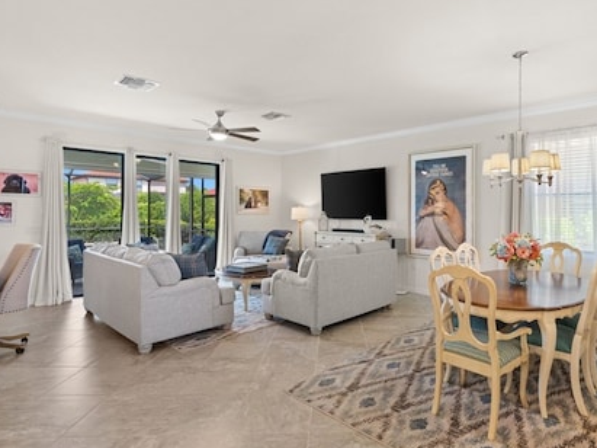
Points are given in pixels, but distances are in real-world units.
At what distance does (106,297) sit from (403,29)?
4.25 meters

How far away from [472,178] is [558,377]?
9.93 feet

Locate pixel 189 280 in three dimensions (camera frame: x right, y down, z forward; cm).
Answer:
(-114, 60, 444)

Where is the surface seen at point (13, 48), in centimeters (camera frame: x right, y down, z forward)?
(-233, -147, 351)

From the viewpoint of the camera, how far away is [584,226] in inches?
163

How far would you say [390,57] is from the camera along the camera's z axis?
10.6 feet

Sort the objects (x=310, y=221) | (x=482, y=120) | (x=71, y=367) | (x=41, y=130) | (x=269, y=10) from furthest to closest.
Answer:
1. (x=310, y=221)
2. (x=41, y=130)
3. (x=482, y=120)
4. (x=71, y=367)
5. (x=269, y=10)

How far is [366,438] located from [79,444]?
175 centimetres

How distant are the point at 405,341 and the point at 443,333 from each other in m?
1.61

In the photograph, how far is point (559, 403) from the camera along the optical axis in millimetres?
2609

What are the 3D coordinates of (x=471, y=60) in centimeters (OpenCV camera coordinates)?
(156, -147, 317)

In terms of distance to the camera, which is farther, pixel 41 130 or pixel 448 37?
pixel 41 130

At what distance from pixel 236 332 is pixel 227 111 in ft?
9.34

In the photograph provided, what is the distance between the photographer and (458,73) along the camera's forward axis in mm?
3504

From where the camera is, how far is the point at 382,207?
6.57 metres

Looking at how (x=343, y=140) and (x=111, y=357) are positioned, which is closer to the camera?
(x=111, y=357)

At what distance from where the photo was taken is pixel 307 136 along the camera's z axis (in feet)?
22.6

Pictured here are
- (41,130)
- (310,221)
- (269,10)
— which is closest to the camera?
(269,10)

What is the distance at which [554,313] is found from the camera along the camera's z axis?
7.70 ft

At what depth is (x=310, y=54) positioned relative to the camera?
10.7ft

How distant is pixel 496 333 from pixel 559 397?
103 centimetres

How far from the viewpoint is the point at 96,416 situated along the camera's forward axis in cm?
294

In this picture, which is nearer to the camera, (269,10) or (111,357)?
(269,10)
